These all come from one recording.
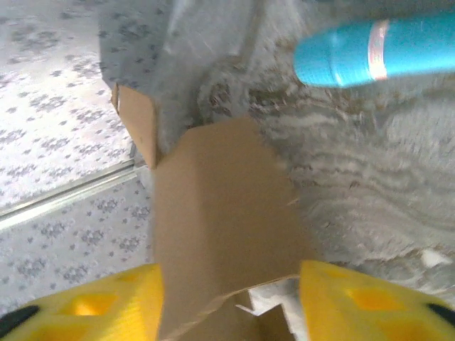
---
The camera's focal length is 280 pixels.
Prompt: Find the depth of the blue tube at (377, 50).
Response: 181 mm.

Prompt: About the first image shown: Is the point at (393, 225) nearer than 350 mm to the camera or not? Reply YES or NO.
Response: YES.

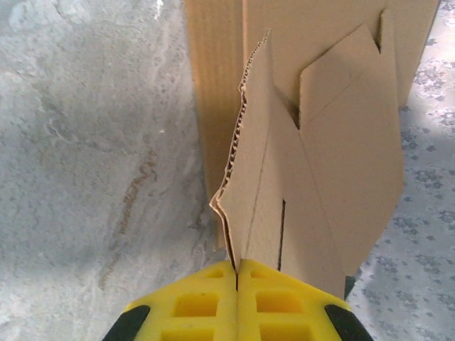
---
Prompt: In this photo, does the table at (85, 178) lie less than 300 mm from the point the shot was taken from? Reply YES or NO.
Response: YES.

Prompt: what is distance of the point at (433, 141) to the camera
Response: 507 mm.

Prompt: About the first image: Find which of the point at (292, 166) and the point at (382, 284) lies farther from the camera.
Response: The point at (292, 166).

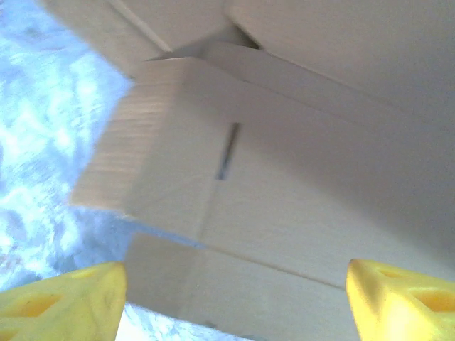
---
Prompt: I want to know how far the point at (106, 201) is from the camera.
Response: 184 mm.

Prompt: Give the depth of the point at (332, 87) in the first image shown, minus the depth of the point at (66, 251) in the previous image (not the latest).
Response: 60 mm.

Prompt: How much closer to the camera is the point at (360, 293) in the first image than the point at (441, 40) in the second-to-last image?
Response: 389 mm.

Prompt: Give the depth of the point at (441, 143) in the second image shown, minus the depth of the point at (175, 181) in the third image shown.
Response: 308 mm.

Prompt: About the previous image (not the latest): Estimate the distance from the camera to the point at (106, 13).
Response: 150 mm.

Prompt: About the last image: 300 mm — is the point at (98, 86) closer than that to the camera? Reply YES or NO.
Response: YES.

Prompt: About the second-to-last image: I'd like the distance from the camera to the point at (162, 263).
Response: 266 mm.

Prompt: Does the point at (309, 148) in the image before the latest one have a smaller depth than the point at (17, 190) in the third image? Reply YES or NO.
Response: NO.

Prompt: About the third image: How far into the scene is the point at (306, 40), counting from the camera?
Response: 318 mm.

